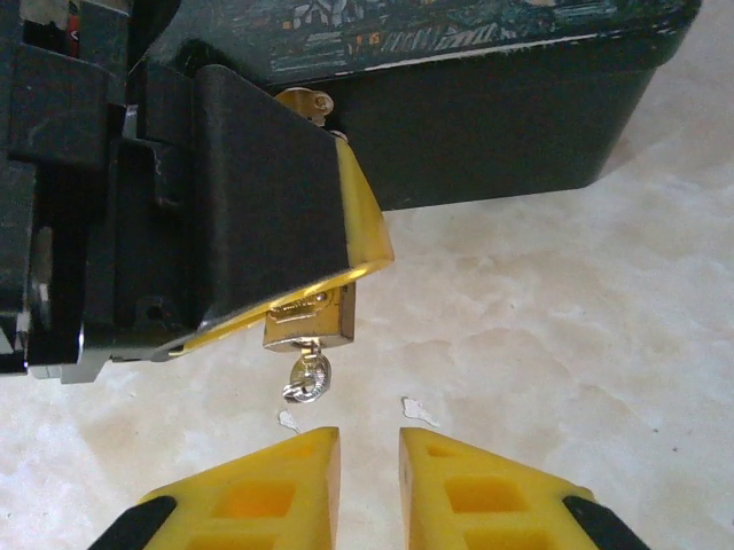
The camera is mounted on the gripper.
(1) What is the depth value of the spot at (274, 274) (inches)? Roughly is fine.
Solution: Looks like 4 in.
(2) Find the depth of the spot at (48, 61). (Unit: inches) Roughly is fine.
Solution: I'd say 3 in.
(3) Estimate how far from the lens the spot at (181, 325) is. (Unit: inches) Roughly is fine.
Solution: Roughly 3 in.
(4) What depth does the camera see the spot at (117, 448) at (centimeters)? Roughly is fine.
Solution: It's about 19 cm away.
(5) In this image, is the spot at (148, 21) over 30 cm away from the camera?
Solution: no
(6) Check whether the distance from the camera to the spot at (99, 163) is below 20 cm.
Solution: yes
